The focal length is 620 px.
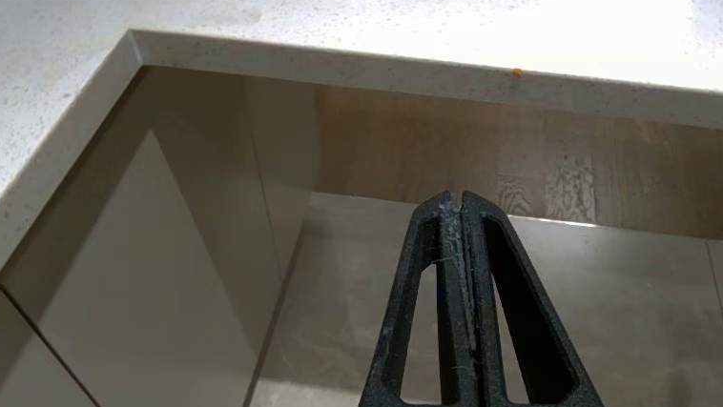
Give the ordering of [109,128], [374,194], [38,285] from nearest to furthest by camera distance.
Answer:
[38,285]
[109,128]
[374,194]

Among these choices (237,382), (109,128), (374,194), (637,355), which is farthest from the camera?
(374,194)

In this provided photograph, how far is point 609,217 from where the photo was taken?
1564mm

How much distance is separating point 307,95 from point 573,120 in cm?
91.0

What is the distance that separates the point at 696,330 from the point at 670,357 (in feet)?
0.349

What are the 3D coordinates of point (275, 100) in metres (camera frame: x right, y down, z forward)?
(-0.147, -0.175, 1.093)

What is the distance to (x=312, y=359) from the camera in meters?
1.292

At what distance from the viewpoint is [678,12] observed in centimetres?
58.6

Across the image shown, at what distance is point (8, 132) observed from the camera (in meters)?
0.481

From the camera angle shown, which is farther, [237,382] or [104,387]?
[237,382]

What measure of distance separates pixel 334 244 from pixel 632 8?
101.3cm

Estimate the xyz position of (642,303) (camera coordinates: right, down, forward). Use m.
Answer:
(0.642, 0.228, 1.374)

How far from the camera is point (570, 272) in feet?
4.736

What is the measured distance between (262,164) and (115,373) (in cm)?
49.6

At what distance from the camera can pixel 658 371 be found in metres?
1.255

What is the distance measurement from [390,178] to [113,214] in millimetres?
1106

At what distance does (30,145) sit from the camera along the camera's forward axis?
0.471 metres

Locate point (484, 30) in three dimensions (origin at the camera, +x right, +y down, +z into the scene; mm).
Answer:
(111, -156, 567)

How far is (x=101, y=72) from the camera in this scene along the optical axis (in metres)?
0.541

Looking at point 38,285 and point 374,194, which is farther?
point 374,194

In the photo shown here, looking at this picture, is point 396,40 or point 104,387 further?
point 104,387

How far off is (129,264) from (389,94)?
1.378 m

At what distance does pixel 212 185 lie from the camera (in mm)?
854
